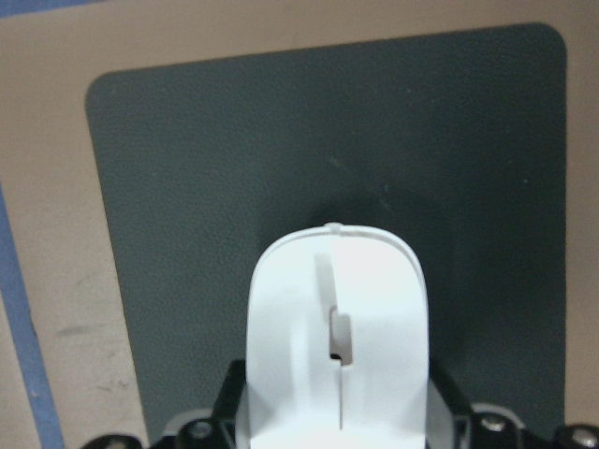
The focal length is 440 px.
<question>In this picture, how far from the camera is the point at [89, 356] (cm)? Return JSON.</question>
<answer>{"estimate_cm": 17.0}</answer>
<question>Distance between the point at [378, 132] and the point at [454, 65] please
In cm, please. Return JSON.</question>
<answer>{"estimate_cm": 3.3}</answer>
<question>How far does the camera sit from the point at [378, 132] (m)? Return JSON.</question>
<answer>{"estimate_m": 0.152}</answer>
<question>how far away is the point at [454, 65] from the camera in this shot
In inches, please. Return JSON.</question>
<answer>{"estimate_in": 5.8}</answer>
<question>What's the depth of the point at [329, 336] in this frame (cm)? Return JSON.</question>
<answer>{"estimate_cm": 13.5}</answer>
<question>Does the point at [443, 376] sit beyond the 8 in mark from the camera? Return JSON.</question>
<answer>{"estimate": false}</answer>
